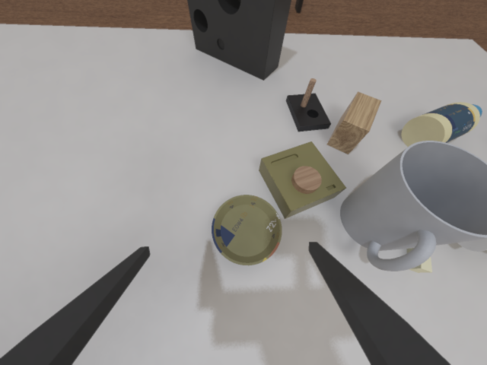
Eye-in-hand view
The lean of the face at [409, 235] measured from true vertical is 2 deg.
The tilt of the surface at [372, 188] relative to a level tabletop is 88 deg.
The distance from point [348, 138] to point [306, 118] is 2.9 inches.
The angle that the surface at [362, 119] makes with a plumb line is 90 deg.
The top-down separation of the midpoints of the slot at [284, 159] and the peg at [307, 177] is 1.5 inches.
